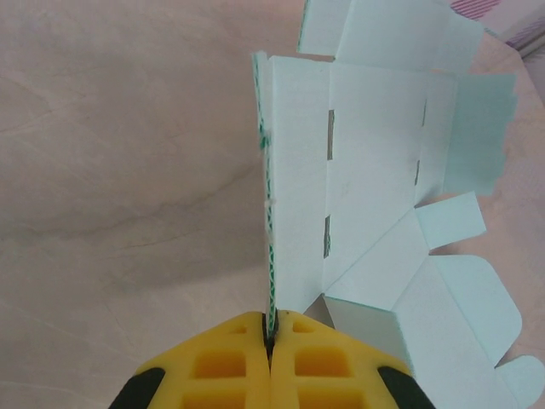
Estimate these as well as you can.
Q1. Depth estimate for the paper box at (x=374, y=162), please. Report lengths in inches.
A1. That's 7.1 inches.

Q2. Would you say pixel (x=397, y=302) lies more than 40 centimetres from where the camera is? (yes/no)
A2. No

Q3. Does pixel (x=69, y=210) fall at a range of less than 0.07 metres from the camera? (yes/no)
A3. No

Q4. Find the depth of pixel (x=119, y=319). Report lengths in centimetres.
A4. Roughly 14.0 centimetres from the viewpoint.

